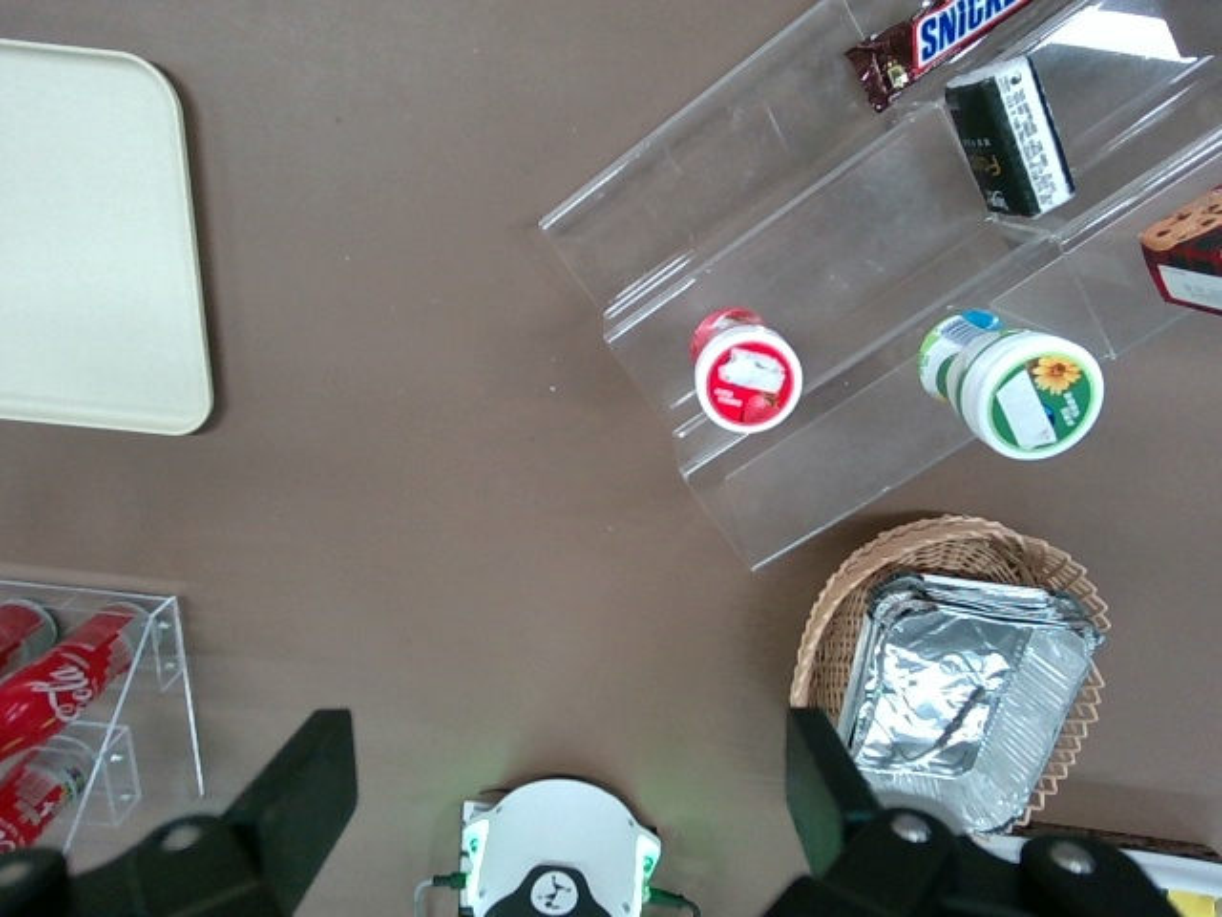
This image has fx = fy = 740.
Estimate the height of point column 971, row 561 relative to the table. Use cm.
1.7
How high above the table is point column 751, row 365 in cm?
16.9
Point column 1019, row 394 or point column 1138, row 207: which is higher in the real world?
point column 1019, row 394
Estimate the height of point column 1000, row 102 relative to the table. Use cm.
14.3
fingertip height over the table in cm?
41.5
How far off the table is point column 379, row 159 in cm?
0.0
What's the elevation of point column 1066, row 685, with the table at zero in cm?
8.7
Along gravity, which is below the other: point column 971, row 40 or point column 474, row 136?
point column 474, row 136
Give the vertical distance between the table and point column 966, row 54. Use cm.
3.7
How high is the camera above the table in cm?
54.1
